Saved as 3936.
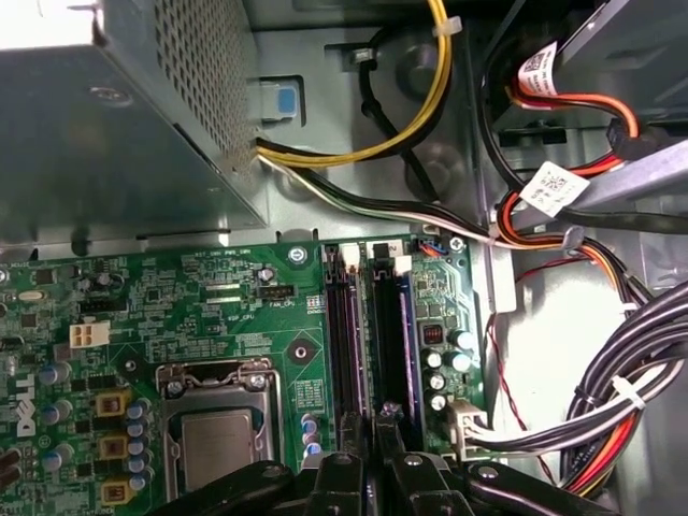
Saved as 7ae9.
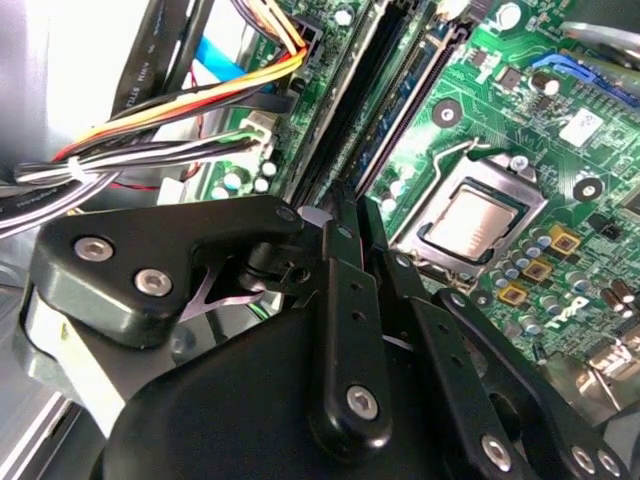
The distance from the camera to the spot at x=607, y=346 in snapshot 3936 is 0.151 metres.
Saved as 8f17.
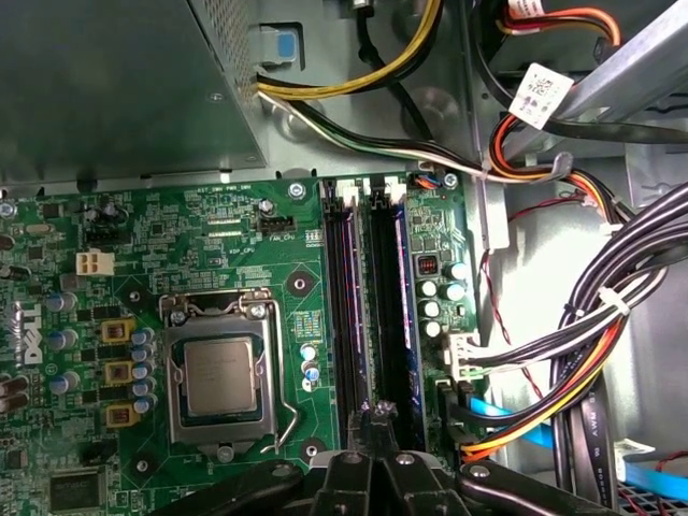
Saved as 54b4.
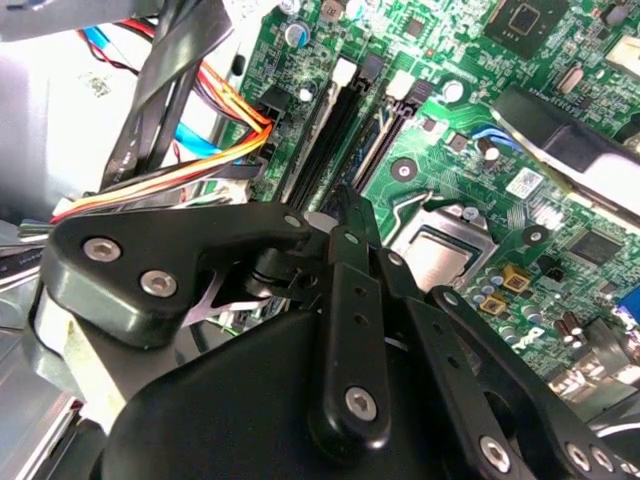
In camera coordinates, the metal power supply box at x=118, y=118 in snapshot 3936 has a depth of 0.074 metres.
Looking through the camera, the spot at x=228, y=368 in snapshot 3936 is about 0.187 metres away.
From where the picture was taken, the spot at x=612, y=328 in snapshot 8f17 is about 0.149 metres away.
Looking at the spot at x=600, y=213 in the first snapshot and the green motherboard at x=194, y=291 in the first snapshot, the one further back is the green motherboard at x=194, y=291 in the first snapshot.
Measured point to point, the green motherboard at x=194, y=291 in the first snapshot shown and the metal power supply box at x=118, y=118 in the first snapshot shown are 0.126 metres apart.
